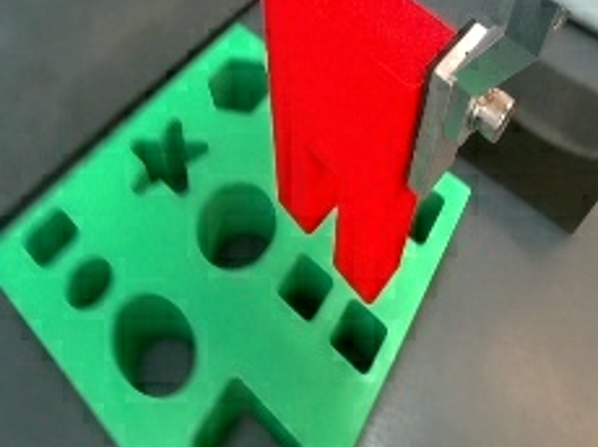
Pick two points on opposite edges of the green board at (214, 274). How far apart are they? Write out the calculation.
Real span ~ 23.0 cm
Edge pixels: (71, 172), (379, 391)
Apparent span = sqrt((379 - 71)**2 + (391 - 172)**2) = 378 px
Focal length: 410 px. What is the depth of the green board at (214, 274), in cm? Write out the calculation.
Distance from the camera = focal length * real span / apparent span = 410 * 23.0 / 378 = 24.9 cm
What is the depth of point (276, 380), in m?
0.223
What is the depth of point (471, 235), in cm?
33.4
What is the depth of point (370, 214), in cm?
14.7
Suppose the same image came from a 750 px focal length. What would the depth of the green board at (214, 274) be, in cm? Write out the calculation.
Distance from the camera = focal length * real span / apparent span = 750 * 23.0 / 378 = 45.6 cm
